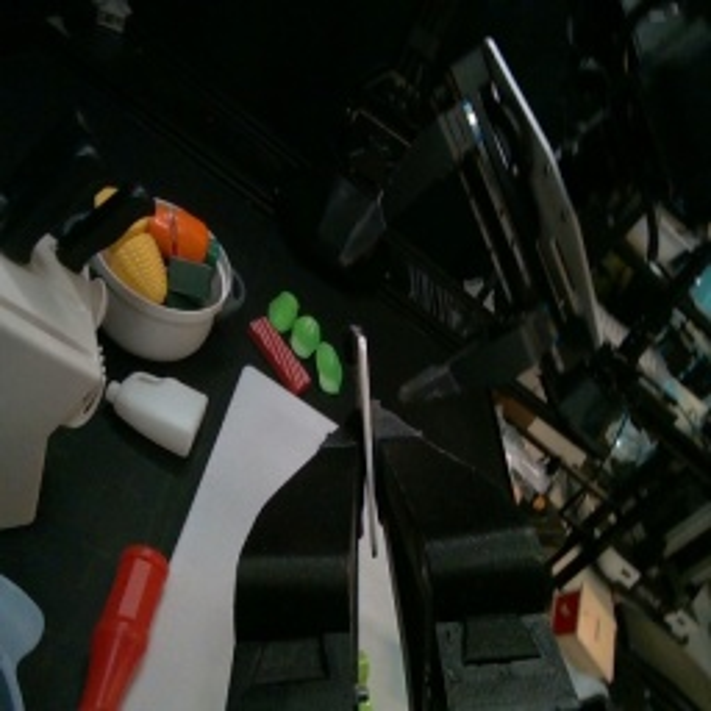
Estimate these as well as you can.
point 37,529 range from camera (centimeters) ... 28
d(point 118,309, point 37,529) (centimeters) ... 13
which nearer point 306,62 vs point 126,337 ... point 126,337
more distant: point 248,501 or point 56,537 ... point 248,501
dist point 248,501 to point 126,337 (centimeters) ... 15
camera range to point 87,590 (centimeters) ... 28
